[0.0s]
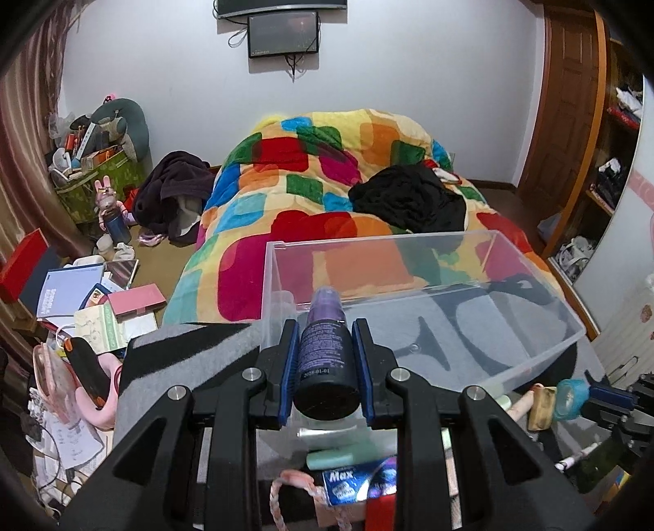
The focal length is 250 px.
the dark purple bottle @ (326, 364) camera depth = 4 inches
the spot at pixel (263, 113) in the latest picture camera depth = 52 inches
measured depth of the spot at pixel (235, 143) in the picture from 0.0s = 56 inches
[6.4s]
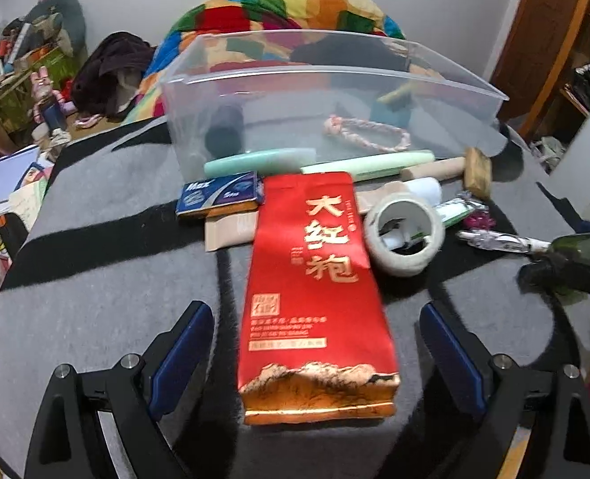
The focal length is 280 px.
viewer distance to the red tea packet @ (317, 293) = 4 inches
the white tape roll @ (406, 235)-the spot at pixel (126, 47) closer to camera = The white tape roll @ (406, 235)
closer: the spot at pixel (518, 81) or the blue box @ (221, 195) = The blue box @ (221, 195)
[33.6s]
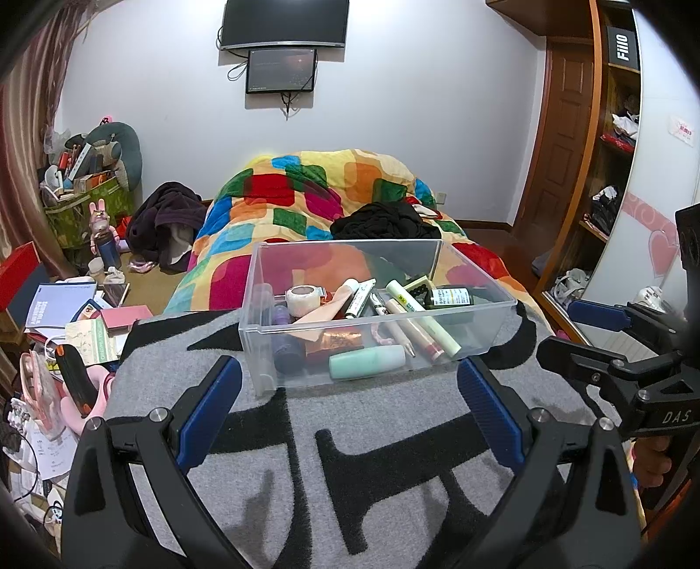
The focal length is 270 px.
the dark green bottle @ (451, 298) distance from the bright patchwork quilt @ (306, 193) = 25 inches
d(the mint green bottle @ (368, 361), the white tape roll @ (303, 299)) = 4 inches
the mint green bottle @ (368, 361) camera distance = 9 inches
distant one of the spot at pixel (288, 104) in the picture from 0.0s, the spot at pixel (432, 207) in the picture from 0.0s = The spot at pixel (288, 104) in the picture from 0.0s
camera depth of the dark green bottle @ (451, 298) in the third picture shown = 11 inches
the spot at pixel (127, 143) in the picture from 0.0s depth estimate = 41 inches
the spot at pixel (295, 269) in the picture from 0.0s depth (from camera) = 9 inches
